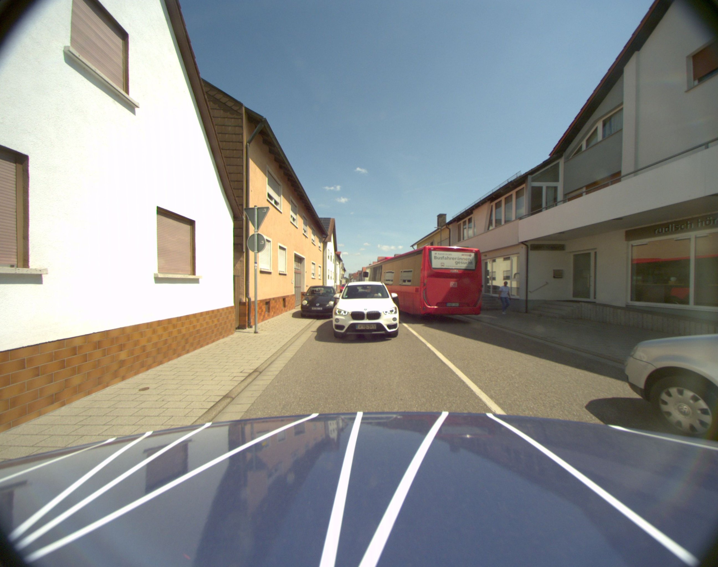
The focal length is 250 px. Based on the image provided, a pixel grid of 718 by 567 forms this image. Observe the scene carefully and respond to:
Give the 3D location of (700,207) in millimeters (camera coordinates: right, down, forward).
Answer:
(8374, -1934, 6214)

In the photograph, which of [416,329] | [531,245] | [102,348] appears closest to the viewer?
[102,348]

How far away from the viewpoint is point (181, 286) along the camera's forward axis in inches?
198

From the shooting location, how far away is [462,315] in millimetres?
9212

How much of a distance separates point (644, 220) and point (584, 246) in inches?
162

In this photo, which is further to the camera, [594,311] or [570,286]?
[570,286]

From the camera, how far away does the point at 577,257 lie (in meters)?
12.3

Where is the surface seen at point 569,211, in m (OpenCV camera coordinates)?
(7.77, -2.77, 9.35)

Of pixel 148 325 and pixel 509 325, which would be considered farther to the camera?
pixel 509 325

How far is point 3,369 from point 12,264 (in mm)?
1062

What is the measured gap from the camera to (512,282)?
45.0 ft

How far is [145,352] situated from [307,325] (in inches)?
233

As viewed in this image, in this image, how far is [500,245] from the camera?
549 inches

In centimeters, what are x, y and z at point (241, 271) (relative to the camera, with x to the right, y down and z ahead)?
(-381, -49, 810)

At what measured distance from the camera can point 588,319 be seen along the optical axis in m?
9.96

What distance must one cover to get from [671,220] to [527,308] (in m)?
5.69

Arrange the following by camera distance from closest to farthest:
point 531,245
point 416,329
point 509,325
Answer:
point 416,329 < point 509,325 < point 531,245

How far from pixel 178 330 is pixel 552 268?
1498cm

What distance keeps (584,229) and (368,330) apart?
27.9 ft

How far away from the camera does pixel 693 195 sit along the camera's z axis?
5.92 m

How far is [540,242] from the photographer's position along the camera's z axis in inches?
468

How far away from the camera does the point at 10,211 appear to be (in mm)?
2614

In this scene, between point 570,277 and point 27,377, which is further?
point 570,277
